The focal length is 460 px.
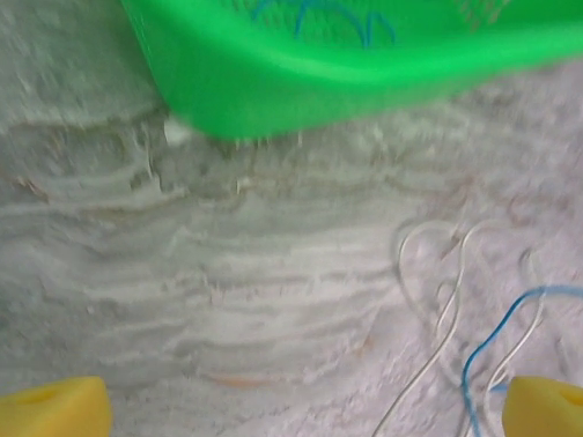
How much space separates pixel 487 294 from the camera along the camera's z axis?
9.30 inches

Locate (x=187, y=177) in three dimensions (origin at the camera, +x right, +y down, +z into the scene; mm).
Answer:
(-45, -18, 199)

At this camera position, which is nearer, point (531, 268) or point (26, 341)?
point (26, 341)

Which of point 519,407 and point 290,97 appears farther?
point 290,97

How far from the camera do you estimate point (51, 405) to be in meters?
0.07

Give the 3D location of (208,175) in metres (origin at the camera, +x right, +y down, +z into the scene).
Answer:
(-0.037, -0.019, 0.203)

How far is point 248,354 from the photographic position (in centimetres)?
18.0

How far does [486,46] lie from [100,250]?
15.5 cm

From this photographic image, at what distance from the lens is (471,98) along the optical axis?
291mm

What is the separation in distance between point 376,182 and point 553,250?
12.3 centimetres

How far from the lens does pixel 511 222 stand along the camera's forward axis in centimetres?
26.3

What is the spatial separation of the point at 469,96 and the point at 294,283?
181 mm

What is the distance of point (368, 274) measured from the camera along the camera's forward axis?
0.702ft

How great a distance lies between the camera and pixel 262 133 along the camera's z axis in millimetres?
200

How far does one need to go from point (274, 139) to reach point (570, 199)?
0.20m

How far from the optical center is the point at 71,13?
20.7 centimetres

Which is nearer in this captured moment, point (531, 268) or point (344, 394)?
point (344, 394)
